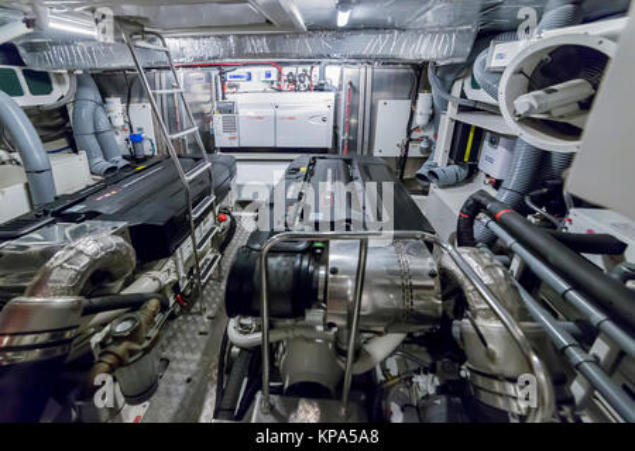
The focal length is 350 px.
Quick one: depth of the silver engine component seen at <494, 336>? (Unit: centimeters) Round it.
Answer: 112cm.
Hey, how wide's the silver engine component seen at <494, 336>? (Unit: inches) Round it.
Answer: 10in.
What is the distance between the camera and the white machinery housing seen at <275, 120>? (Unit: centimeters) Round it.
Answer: 361cm.
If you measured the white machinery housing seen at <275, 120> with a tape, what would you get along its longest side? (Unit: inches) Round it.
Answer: 49in.
